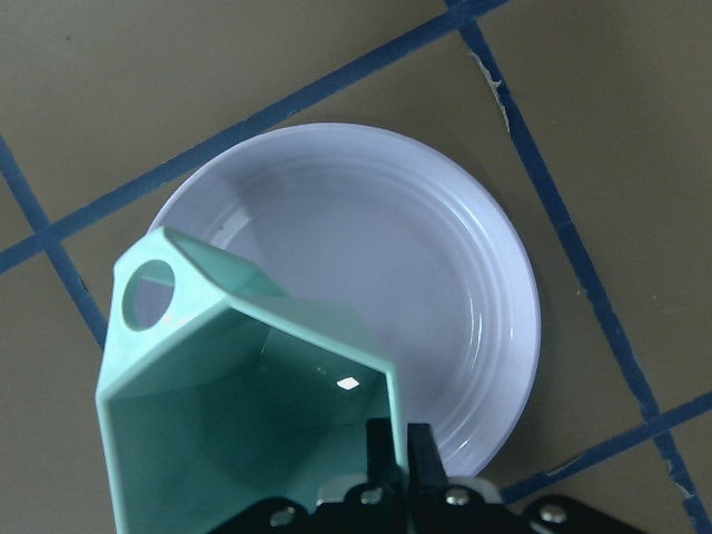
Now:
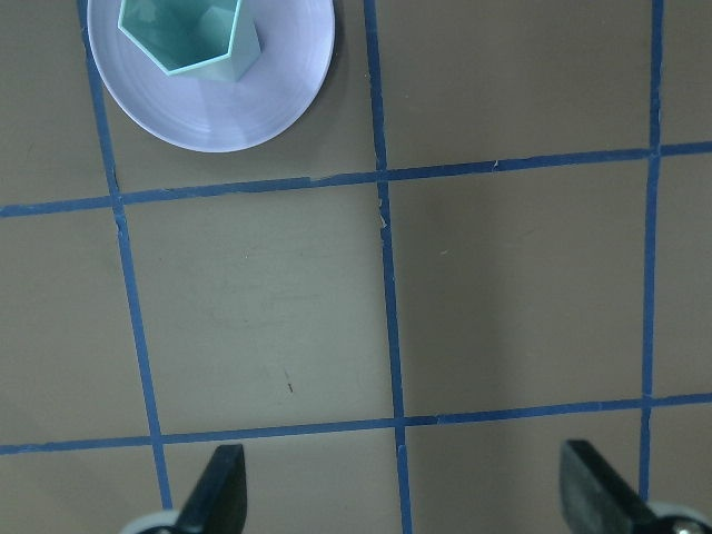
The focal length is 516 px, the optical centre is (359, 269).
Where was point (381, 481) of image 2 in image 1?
out of view
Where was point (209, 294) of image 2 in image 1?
out of view
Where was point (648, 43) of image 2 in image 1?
out of view
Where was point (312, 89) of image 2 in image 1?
[520, 361]
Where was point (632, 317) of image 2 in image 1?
out of view
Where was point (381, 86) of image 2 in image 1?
[607, 298]
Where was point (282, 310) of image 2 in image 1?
out of view
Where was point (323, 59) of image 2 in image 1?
[521, 310]
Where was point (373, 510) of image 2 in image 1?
out of view
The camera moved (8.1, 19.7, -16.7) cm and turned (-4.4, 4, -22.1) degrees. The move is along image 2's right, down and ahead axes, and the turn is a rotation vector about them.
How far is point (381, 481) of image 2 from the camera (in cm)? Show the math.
Match in image 1: out of view, so can't triangulate
Depth by eye ≈ 52.1 cm
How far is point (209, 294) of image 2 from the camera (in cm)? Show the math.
Match in image 1: out of view, so can't triangulate
Depth by eye ≈ 48.6 cm
